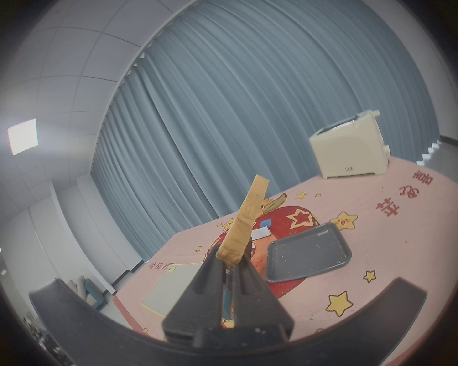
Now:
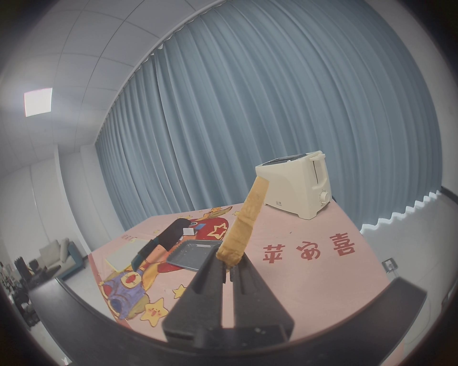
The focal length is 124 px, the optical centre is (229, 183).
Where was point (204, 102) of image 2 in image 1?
[206, 98]
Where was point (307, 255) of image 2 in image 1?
[411, 195]
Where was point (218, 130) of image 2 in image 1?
[228, 123]
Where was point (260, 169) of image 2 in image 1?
[320, 138]
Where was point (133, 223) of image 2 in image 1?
[148, 247]
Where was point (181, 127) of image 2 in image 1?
[184, 130]
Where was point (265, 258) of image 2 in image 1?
[388, 214]
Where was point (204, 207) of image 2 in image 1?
[228, 210]
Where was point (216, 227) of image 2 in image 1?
[292, 217]
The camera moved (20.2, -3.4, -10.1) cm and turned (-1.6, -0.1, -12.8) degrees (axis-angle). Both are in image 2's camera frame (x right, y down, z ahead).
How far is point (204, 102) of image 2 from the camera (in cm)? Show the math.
In image 1: (206, 98)
Lens distortion: too large to triangulate
Estimated depth ≈ 100.9 cm
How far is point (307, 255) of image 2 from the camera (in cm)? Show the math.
In image 1: (411, 195)
Lens distortion: too large to triangulate
Estimated depth ≈ 18.9 cm
